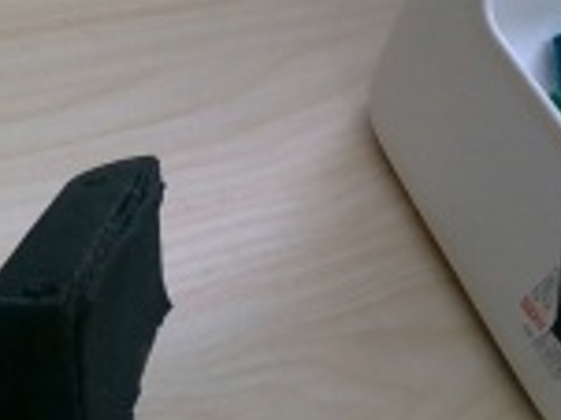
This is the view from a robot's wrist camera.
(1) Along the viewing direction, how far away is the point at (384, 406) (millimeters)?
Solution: 240 millimeters or so.
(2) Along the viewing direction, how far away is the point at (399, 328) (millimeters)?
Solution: 256 millimeters or so.
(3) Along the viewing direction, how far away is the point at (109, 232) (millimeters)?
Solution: 88 millimeters or so.
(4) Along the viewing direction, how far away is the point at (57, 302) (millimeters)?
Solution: 75 millimeters or so.
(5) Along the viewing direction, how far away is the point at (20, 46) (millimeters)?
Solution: 280 millimeters or so.
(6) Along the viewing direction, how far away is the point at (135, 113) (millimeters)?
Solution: 277 millimeters or so.
